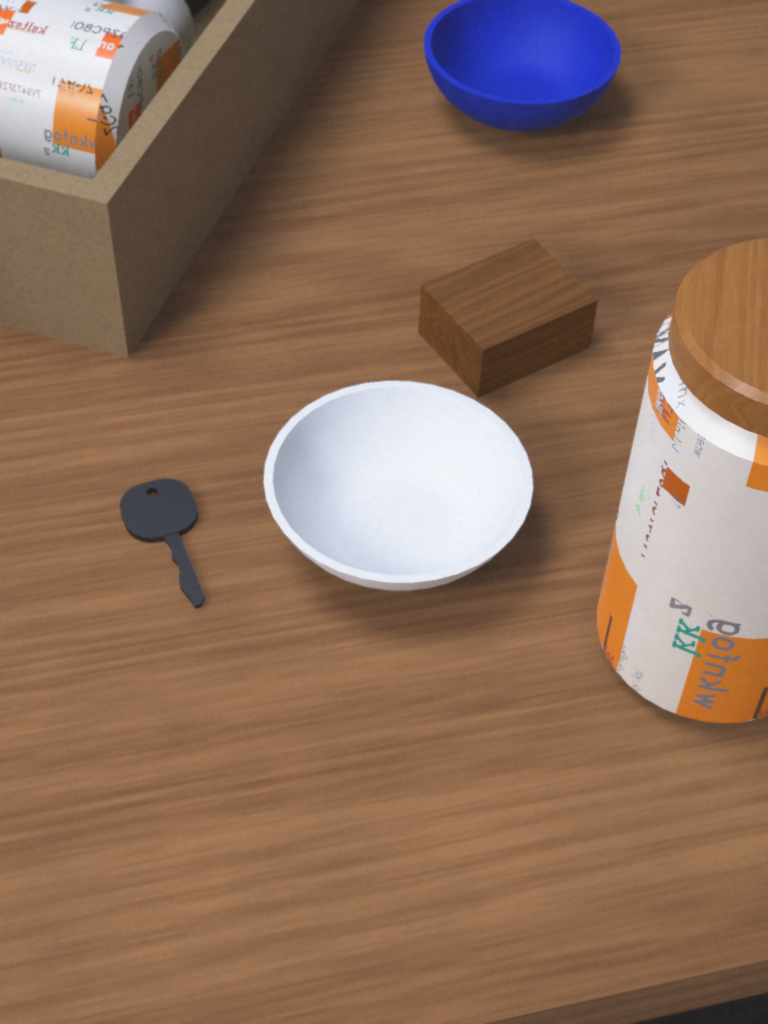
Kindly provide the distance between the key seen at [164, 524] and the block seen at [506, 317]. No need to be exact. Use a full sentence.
Measured point to point, the key seen at [164, 524] and the block seen at [506, 317] are 151 mm apart.
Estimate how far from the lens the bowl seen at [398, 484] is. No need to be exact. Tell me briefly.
The bowl seen at [398, 484] sits 559 mm from the camera.
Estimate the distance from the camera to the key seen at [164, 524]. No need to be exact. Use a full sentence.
Looking through the camera, the key seen at [164, 524] is about 546 mm away.
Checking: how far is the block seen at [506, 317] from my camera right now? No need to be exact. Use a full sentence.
The picture puts the block seen at [506, 317] at a depth of 587 mm.
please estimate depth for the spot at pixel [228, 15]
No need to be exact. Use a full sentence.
The range from the camera to the spot at pixel [228, 15] is 624 mm.
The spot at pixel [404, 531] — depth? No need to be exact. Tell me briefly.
The spot at pixel [404, 531] sits 545 mm from the camera.
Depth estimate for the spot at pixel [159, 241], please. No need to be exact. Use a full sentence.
The picture puts the spot at pixel [159, 241] at a depth of 602 mm.
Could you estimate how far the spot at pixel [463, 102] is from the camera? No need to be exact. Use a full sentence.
The depth at the spot at pixel [463, 102] is 678 mm.
